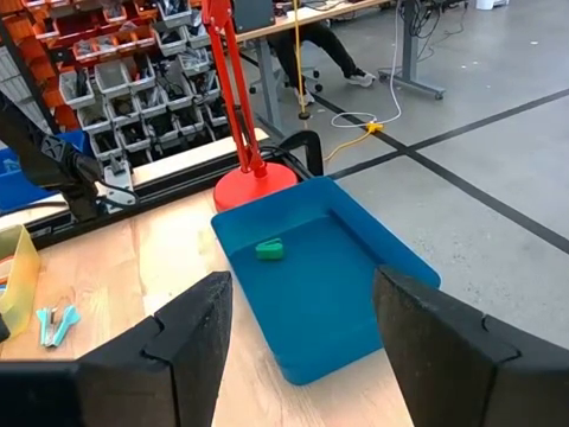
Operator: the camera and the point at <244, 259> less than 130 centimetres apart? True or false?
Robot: True.
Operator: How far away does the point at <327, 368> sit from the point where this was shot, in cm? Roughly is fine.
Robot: 38 centimetres.
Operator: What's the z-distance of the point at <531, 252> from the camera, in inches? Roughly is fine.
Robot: 63 inches.
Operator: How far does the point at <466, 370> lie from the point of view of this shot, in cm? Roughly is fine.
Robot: 7 centimetres.
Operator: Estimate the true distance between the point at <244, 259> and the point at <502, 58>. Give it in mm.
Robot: 3690 millimetres.
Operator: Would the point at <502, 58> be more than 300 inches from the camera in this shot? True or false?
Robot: False.
